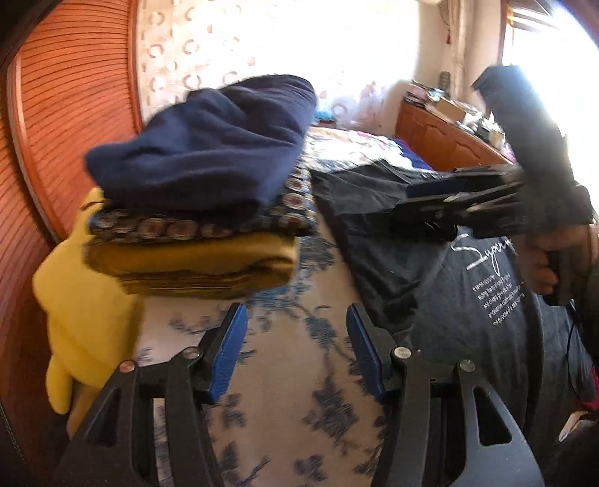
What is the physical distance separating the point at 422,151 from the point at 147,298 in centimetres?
213.3

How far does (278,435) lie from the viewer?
97 mm

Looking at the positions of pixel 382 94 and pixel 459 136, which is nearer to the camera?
pixel 459 136

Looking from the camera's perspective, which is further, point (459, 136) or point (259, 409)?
point (459, 136)

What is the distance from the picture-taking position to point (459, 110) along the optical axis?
3.932ft

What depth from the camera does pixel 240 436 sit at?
9.4cm

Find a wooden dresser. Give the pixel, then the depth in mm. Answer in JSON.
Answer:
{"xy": [441, 139], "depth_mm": 1414}

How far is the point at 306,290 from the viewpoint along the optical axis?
16.9 cm

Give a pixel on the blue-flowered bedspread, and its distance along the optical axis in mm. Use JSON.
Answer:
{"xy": [284, 393], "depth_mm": 116}

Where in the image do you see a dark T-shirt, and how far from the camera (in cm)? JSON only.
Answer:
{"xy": [411, 270], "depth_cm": 17.9}

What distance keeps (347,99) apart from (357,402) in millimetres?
2142

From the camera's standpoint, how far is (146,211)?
0.441ft

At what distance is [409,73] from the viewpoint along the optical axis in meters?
1.524

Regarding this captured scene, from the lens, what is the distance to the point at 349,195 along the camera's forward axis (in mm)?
248

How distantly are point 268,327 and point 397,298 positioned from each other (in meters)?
0.095

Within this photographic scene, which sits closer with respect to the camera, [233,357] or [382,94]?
[233,357]

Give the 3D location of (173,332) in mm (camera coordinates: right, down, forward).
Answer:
(-85, 57, 133)

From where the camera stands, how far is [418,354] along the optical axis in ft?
0.229

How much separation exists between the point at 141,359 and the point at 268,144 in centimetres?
18.1

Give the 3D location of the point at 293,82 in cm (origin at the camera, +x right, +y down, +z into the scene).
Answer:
(-0.6, -22.3, 25.2)
